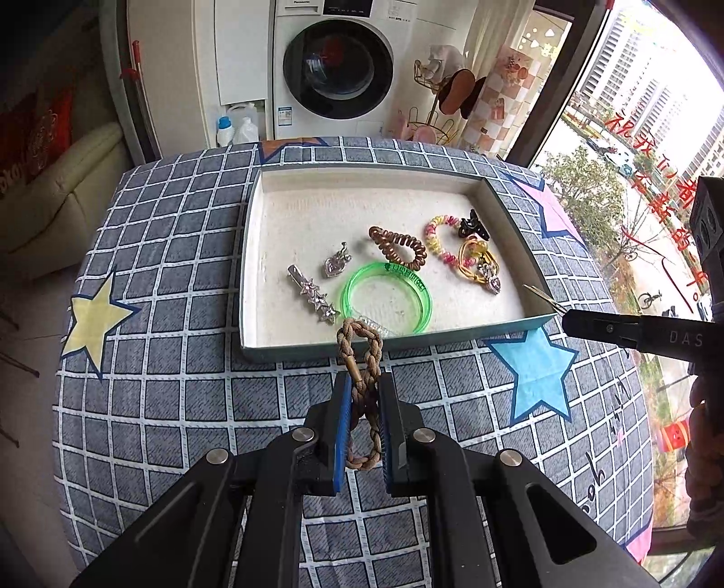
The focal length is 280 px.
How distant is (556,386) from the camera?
0.237 meters

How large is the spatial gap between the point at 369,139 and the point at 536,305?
336 mm

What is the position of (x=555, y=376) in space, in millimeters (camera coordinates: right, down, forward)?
(203, 72, 241)

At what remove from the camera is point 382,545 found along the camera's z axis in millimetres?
155

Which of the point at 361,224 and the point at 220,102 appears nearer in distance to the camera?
the point at 361,224

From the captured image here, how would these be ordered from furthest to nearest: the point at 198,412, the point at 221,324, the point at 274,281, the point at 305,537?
the point at 274,281
the point at 221,324
the point at 198,412
the point at 305,537

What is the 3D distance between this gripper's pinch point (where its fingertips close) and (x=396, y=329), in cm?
11.2

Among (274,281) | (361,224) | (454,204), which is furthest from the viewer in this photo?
(454,204)

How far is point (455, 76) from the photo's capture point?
79.0 centimetres

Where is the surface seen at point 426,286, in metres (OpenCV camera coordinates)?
(0.056, -0.021, 0.251)

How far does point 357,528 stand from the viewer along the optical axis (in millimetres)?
159

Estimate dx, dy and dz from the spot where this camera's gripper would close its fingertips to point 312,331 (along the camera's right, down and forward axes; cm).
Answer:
(-4.3, -1.6, 9.6)

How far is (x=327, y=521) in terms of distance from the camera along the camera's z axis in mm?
160

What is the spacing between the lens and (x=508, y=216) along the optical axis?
297mm

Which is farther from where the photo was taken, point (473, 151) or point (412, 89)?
point (412, 89)

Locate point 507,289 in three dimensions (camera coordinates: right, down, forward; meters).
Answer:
(0.157, -0.022, 0.280)

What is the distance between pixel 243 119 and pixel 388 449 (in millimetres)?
1425

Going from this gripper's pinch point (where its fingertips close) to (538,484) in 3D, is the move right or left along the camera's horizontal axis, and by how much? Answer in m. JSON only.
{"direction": "right", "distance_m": 0.043}

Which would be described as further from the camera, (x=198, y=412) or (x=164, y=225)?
(x=164, y=225)

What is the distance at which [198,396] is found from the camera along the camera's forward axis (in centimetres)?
18.7

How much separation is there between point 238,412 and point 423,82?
140.1cm

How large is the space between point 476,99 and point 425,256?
1.083 m

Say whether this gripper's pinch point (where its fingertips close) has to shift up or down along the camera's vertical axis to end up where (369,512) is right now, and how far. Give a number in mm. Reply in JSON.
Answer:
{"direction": "down", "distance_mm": 116}

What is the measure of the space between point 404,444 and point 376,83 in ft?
4.035

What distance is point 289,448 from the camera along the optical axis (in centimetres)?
6.7

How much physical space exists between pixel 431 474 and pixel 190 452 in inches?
7.77

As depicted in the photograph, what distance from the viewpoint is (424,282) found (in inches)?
9.89
